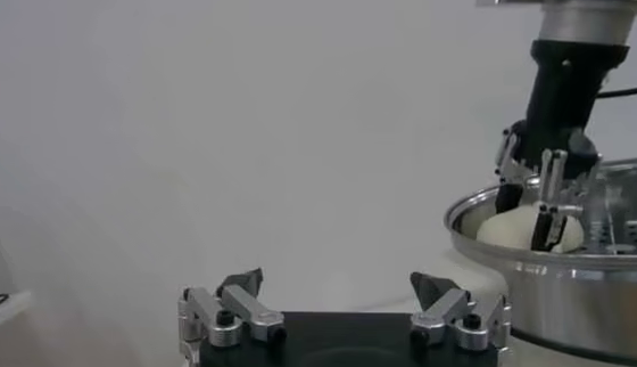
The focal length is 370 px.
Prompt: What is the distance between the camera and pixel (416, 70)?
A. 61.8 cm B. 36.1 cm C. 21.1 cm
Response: A.

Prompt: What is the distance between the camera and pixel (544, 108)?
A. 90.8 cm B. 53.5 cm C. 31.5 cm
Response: C.

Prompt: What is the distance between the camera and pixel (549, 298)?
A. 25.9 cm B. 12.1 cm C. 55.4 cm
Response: A.

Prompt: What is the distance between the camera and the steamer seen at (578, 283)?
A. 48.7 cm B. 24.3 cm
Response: B.

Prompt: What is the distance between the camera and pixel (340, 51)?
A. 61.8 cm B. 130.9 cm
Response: A.

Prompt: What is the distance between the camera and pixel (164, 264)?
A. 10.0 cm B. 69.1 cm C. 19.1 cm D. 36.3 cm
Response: B.

